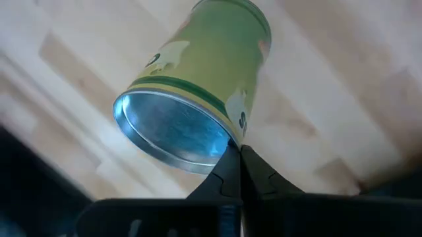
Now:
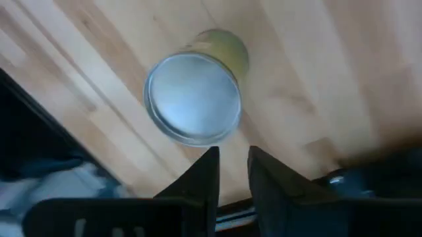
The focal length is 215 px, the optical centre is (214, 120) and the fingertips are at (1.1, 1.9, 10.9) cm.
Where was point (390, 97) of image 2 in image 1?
[392, 103]
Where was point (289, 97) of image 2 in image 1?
[286, 123]
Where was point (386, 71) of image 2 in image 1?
[378, 79]
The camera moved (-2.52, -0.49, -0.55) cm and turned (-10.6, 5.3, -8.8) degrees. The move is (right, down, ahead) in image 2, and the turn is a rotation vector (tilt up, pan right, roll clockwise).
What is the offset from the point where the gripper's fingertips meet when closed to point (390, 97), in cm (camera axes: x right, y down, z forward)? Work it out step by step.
Same point in image 1: (392, 103)
Lens distortion: small
Without the rotation = (392, 103) rotated by (10.6, -5.3, 8.8) degrees = (367, 90)
Shift in x = 367 - 390 = -23 px
Pixels from centre = 367 - 214 = 153 px
Depth = (focal length × move right - pixels from centre × move ahead) / shift = (215 × (-2.52) - 153 × (-0.55)) / (-23) = (-541.8 - (-84.15)) / (-23) = -457.65 / (-23) = 19.9 cm
Right of the camera ≈ 16.6 cm
Down from the camera ≈ -2.2 cm
From the fingertips = (right, down, depth) - fingertips = (16.6, -2.2, 19.9) - (1.1, 1.9, 10.9) = (15.5, -4.1, 9.0) cm
Would the fingertips close on that exact spot? no
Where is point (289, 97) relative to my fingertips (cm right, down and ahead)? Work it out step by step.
Same point in image 1: (286, 123)
Lens distortion: small
Without the rotation = (286, 123) rotated by (10.6, -5.3, 8.8) degrees = (267, 93)
Shift in x = 267 - 289 = -22 px
Pixels from centre = 267 - 214 = 53 px
Depth = (focal length × move right - pixels from centre × move ahead) / shift = (215 × (-2.52) - 53 × (-0.55)) / (-22) = (-541.8 - (-29.15)) / (-22) = -512.65 / (-22) = 23.3 cm
Right of the camera = (x - centre x) × depth / focal length = (289 - 214) × 23.3 / 215 = 8.1 cm
Down from the camera = (y - centre y) × depth / focal length = (97 - 120) × 23.3 / 215 = -2.5 cm
From the fingertips = (right, down, depth) - fingertips = (8.1, -2.5, 23.3) - (1.1, 1.9, 10.9) = (7.0, -4.4, 12.4) cm
Would the fingertips close on that exact spot? no
